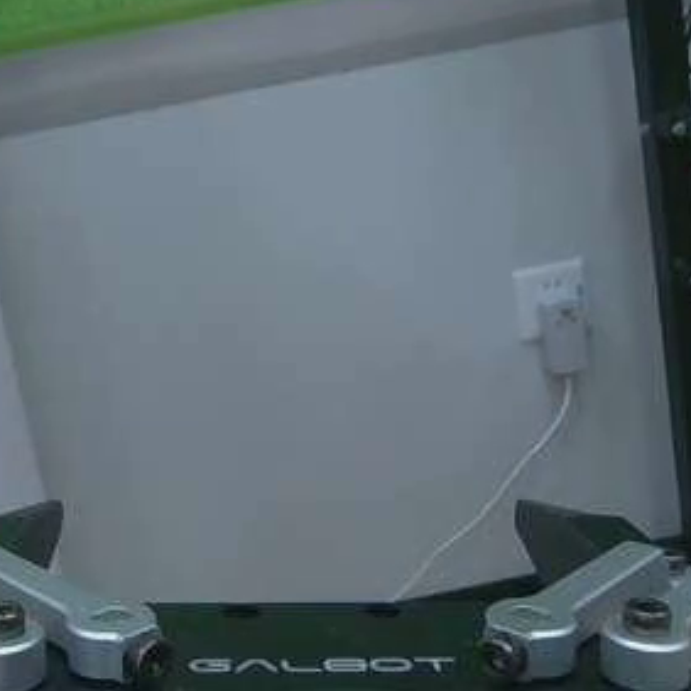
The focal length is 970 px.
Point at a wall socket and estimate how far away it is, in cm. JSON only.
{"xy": [550, 283], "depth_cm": 110.5}
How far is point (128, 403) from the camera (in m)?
1.104
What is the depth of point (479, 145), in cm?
108.1
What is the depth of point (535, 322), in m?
1.110
